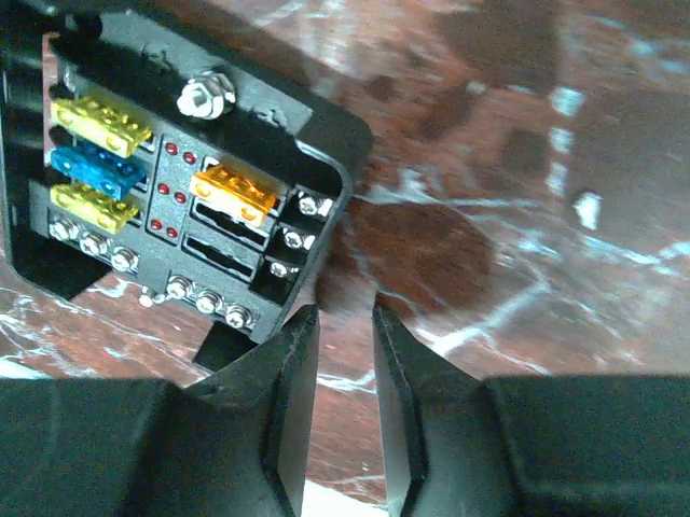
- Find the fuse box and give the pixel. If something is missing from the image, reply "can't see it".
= (183, 172)
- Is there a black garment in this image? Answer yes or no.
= no
